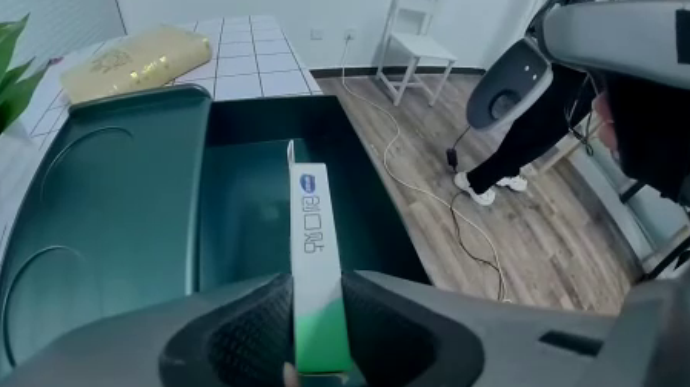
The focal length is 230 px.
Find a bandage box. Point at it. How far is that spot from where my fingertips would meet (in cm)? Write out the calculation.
Where the fingertips would meet: pixel (329, 268), depth ≈ 11.0 cm
Bandage box: pixel (314, 258), depth ≈ 10.4 cm
Ahead = object depth − fingertip depth = 10.4 − 11.0 = -0.6 cm
Right of the fingertips ≈ -0.8 cm
Down from the fingertips ≈ -0.8 cm
Straight-line distance = √(ahead² + right² + down²) = √((-0.6)² + (-0.8)² + (-0.8)²) = 1.3 cm
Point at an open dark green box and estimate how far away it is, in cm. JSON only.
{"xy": [262, 217], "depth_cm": 19.5}
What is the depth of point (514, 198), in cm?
129.9
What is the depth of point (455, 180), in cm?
132.8
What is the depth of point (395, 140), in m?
1.52
